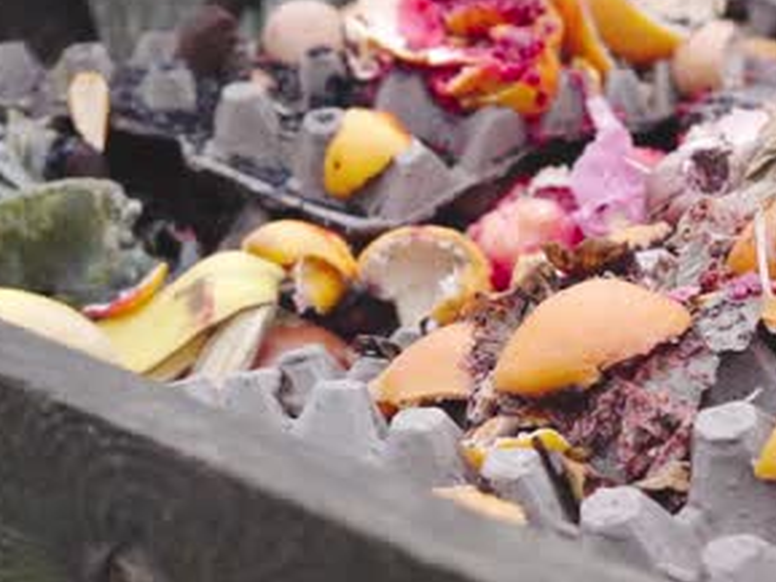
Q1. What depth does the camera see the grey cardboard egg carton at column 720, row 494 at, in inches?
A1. 37.2in.

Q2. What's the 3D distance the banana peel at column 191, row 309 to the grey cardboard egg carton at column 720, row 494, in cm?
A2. 34.9cm.

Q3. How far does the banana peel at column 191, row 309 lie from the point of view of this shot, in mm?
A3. 1199mm.

